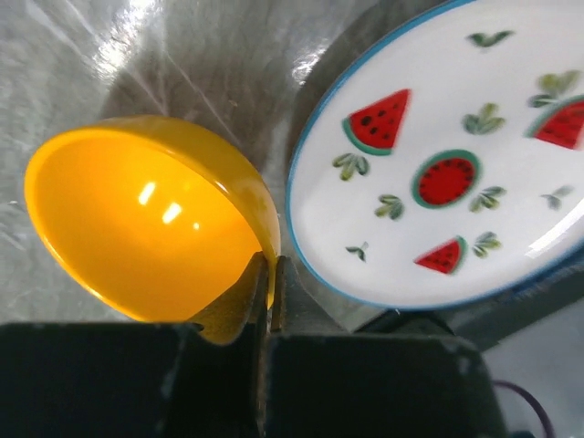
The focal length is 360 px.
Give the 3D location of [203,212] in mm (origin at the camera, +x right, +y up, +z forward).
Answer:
(-47, 5, 194)

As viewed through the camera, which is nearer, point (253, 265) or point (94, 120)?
point (253, 265)

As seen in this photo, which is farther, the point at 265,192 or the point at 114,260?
the point at 114,260

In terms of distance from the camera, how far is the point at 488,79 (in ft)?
0.570

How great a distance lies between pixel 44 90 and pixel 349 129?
0.150 metres

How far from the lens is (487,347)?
0.345 m

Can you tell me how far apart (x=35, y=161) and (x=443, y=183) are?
0.202m

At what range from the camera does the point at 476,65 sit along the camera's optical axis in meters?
0.169

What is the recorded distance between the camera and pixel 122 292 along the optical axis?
0.182 m

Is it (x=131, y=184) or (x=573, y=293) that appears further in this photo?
(x=573, y=293)

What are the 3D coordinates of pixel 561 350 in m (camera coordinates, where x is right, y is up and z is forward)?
(0.277, -0.133, 0.362)

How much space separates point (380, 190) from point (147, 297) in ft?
0.473

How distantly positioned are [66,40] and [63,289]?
177mm

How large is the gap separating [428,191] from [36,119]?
0.712 ft

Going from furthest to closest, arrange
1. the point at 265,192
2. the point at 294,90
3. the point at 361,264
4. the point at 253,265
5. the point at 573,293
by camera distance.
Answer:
the point at 573,293 > the point at 361,264 > the point at 294,90 > the point at 265,192 > the point at 253,265

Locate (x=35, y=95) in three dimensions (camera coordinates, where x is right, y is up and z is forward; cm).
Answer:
(-12.3, 6.1, 17.0)

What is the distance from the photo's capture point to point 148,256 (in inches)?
7.68

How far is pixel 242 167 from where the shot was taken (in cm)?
14.5

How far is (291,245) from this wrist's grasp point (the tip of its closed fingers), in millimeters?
98

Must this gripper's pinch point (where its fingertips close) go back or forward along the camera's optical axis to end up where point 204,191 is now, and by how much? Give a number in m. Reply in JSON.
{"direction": "forward", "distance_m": 0.039}

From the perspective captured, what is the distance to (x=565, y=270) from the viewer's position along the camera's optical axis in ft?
0.919

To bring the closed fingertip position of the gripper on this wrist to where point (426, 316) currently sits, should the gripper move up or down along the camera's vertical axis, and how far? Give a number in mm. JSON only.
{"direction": "down", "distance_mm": 65}

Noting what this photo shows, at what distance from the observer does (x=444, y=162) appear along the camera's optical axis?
204 mm

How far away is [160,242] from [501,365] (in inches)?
14.56

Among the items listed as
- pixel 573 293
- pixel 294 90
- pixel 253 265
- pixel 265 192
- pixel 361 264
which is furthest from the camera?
pixel 573 293

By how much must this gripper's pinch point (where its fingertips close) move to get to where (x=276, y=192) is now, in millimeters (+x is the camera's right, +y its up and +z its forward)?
(-3, 35, 68)

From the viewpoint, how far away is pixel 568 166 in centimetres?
21.1
